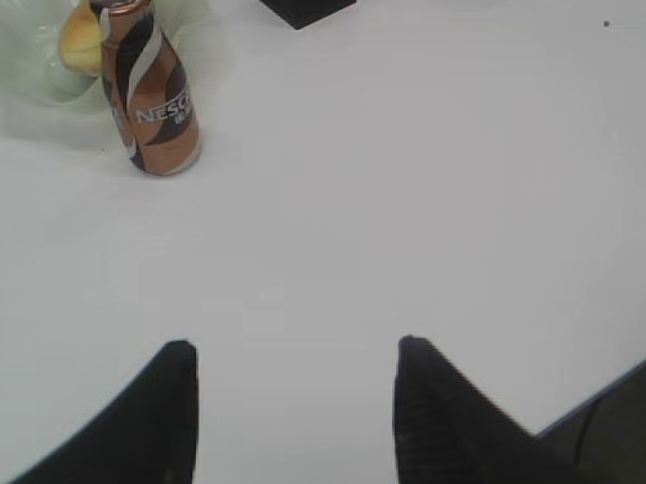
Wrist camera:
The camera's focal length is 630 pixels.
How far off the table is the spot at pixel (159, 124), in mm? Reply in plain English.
Its height is 55 millimeters.

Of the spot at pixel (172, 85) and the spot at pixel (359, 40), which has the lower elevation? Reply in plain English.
The spot at pixel (359, 40) is lower.

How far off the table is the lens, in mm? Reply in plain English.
It's 352 millimeters up.

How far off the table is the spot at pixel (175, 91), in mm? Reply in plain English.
It's 75 millimeters up.

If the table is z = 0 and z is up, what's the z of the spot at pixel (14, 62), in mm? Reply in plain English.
Its height is 16 millimeters.

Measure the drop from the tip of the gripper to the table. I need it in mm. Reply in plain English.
The drop is 238 millimeters.

